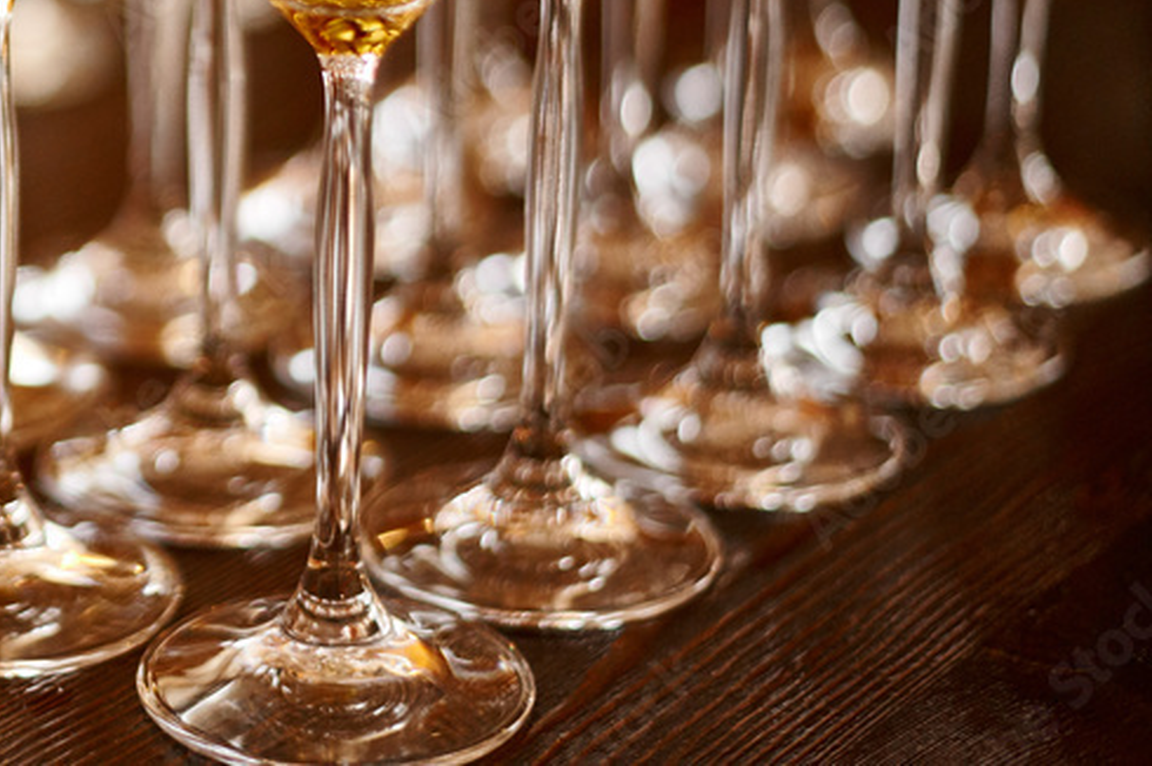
**Question:** Give me the depth of the glass stem located at column 344, row 365. Answer in m.
**Answer:** approximately 0.674 meters

**Question:** What's the grasp width for the glass stem located at column 344, row 365 (m)?
**Answer:** approximately 0.008 meters

**Question:** What is the length of the glass stem located at column 344, row 365 at its widest or tallest, whichever is longer (m)?
**Answer:** approximately 0.094 meters

